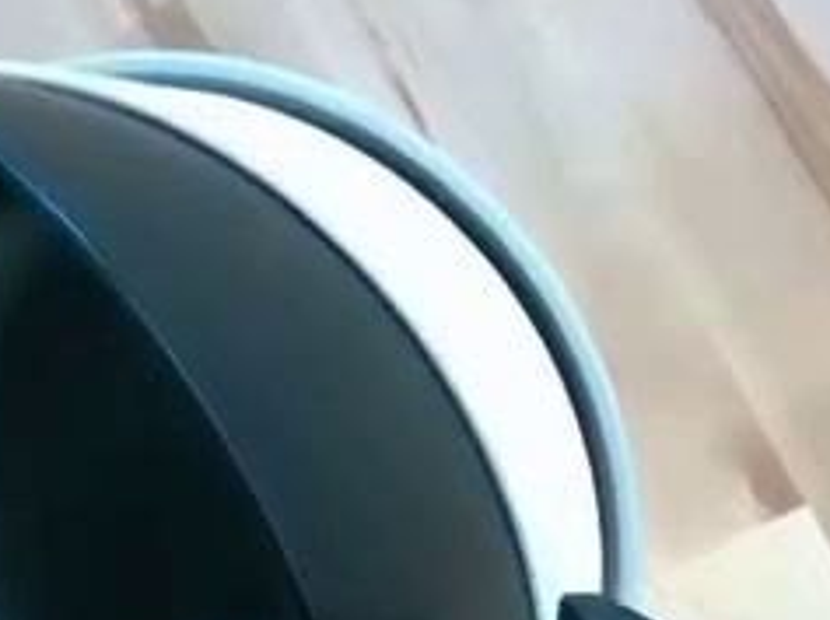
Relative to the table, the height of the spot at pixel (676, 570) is 0.0 cm.
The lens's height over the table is 26.8 cm.
